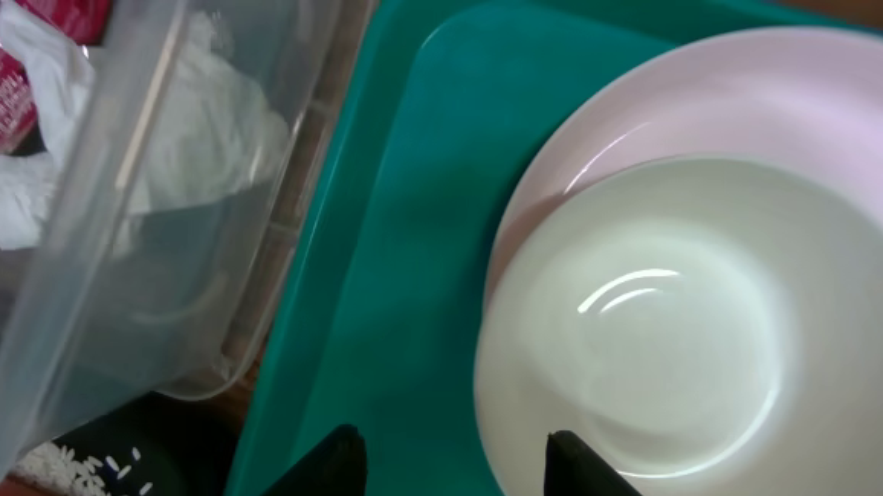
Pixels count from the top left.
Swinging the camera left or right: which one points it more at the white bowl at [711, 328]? right
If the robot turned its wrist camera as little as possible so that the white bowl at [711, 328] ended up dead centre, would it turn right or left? right
